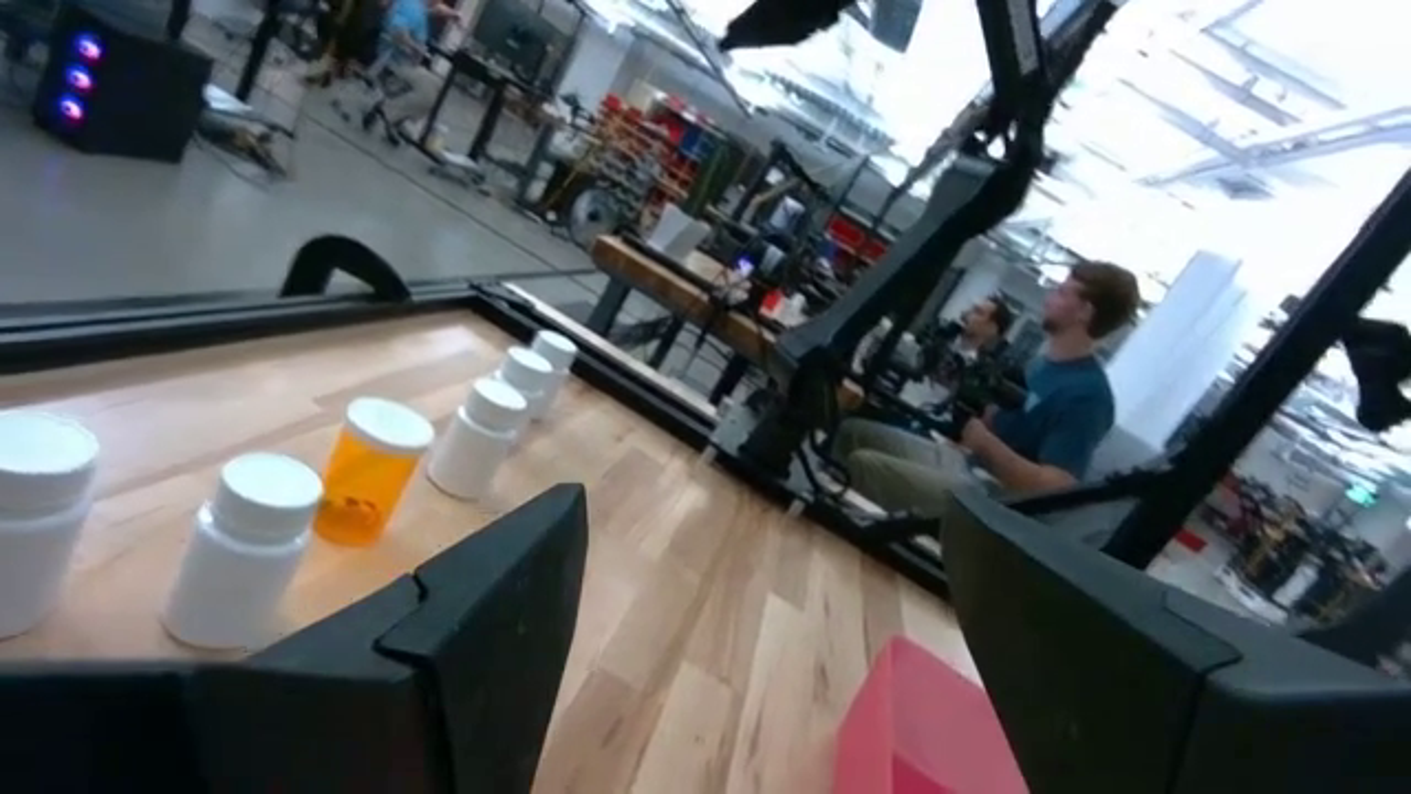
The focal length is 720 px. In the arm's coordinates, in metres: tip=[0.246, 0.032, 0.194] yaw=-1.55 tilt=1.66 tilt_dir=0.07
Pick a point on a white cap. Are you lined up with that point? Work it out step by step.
White cap: at (47, 442)
Where the gripper would land if lowered vertically: below the picture
Gap right in the picture ≈ -0.189 m
Gap up in the picture ≈ 0.120 m
Picture right, in the arm's axes = (cos(yaw), sin(yaw)) = (cos(-1.55), sin(-1.55)) = (0.021, -1.000)
Picture up, in the arm's axes = (-sin(yaw), cos(yaw)) = (1.000, 0.021)
Move = gap right · picture right + gap up · picture up = -0.189 · (0.021, -1.000) + 0.120 · (1.000, 0.021) = (0.116, 0.192) m
New position = tip + move = (0.246, 0.032) + (0.116, 0.192) = (0.362, 0.224) m
Distance to move = √(0.116² + 0.192²) = 0.224 m
Lined up (within 0.02 m)? 0.224 ≥ 0.02, so no
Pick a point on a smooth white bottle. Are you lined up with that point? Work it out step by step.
Smooth white bottle: at (477, 440)
Where the gripper would land if lowered vertically: below the picture
Gap right in the picture ≈ -0.095 m
Gap up in the picture ≈ 0.324 m
Picture right, in the arm's axes = (cos(yaw), sin(yaw)) = (cos(-1.55), sin(-1.55)) = (0.021, -1.000)
Picture up, in the arm's axes = (-sin(yaw), cos(yaw)) = (1.000, 0.021)
Move = gap right · picture right + gap up · picture up = -0.095 · (0.021, -1.000) + 0.324 · (1.000, 0.021) = (0.322, 0.102) m
New position = tip + move = (0.246, 0.032) + (0.322, 0.102) = (0.568, 0.134) m
Distance to move = √(0.322² + 0.102²) = 0.338 m
Lined up (within 0.02 m)? 0.338 ≥ 0.02, so no
